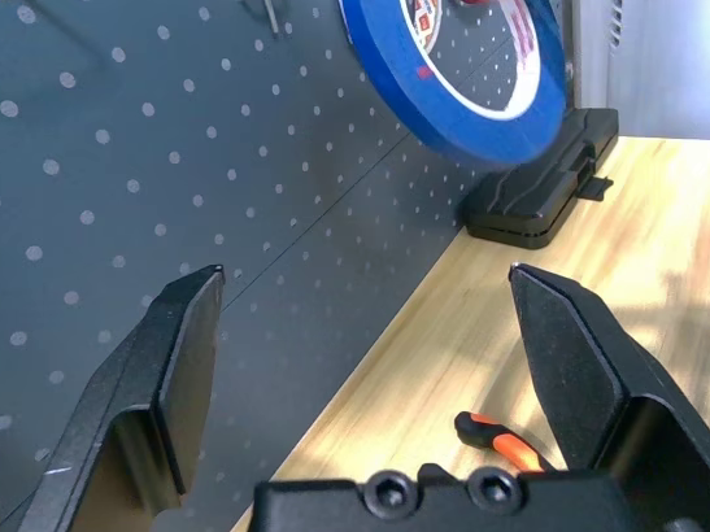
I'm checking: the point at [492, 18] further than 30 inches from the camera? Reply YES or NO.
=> NO
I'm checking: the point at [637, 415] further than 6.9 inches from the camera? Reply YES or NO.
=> NO
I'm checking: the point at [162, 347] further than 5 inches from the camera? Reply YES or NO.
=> NO
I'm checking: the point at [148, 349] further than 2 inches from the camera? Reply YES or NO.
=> YES
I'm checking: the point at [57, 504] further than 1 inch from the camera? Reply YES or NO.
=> YES
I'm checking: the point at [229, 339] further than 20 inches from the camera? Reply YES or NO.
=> NO
